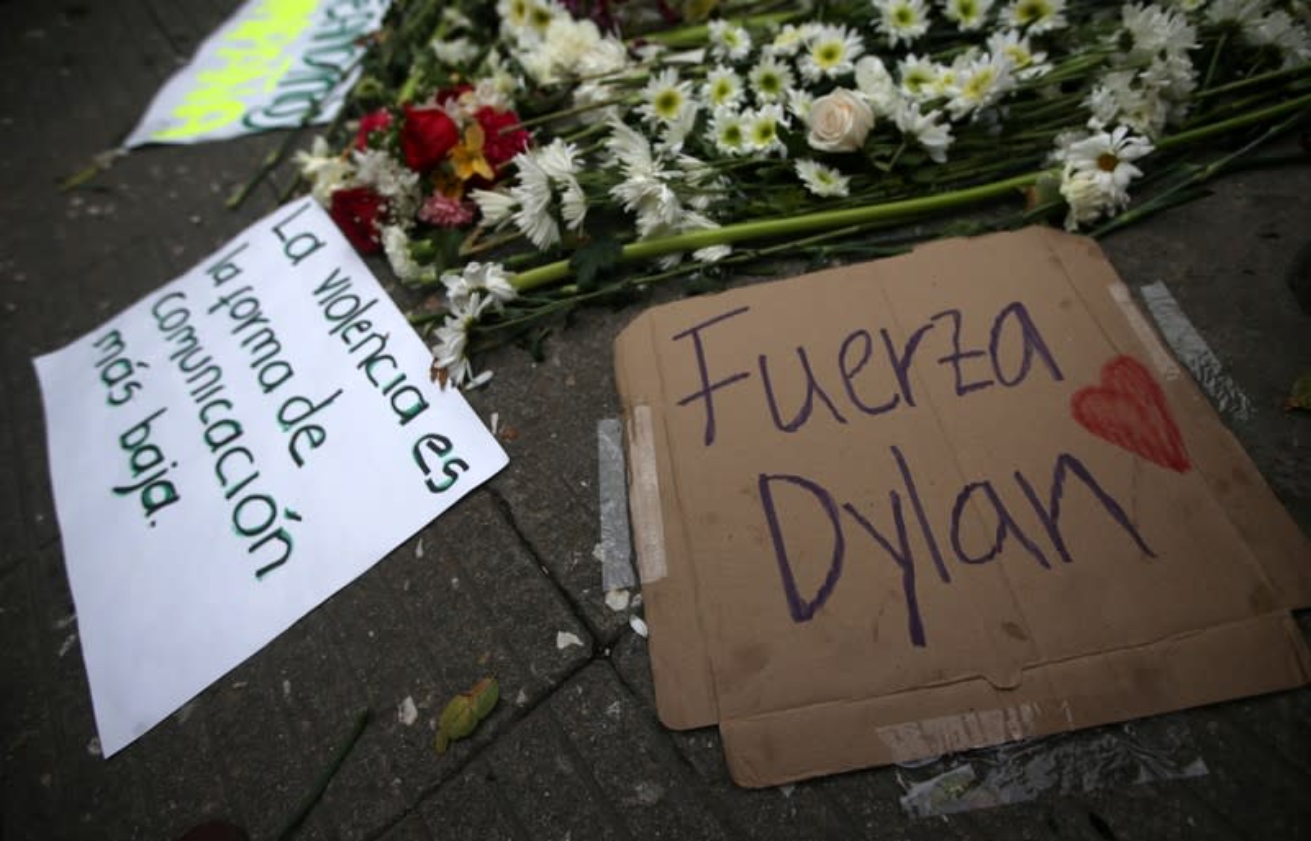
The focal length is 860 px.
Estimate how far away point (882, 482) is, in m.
0.451
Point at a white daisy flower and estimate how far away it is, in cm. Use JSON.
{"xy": [459, 343], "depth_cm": 53.5}
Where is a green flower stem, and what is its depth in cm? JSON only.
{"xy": [787, 227], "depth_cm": 54.1}
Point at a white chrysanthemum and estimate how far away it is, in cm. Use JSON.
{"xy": [1098, 172], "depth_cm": 49.7}
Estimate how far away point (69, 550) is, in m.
0.565
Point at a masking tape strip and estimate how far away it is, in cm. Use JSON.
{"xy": [646, 497], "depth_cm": 47.5}
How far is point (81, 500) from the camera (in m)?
0.585
